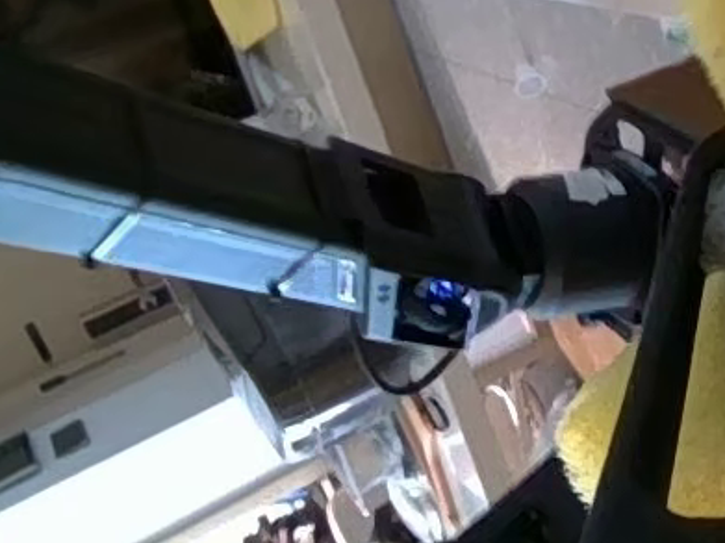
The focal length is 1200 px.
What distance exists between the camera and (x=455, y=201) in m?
0.637

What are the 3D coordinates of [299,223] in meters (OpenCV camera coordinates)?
(-0.025, -0.022, 0.554)

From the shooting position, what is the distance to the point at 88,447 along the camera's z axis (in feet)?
11.706

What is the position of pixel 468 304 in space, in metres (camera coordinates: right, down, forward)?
(0.056, 0.017, 0.634)

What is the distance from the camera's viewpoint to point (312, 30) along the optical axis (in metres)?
1.344

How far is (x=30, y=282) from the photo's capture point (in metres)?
3.716

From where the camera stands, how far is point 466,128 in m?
3.581

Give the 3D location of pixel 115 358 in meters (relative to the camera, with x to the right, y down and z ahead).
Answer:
(-0.681, 0.246, 3.798)

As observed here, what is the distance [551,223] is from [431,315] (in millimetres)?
112

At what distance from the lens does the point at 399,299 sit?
600mm

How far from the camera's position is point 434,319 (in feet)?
2.015

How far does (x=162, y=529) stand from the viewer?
3.696m

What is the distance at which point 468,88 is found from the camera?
3.436 metres
